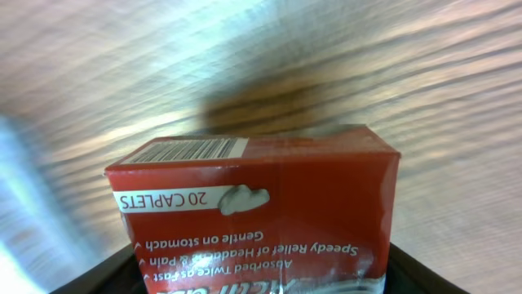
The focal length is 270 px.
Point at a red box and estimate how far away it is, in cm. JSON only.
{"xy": [256, 213], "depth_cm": 6.1}
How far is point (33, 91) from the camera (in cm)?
13.9
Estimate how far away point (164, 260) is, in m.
0.066
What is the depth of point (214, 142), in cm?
7.6
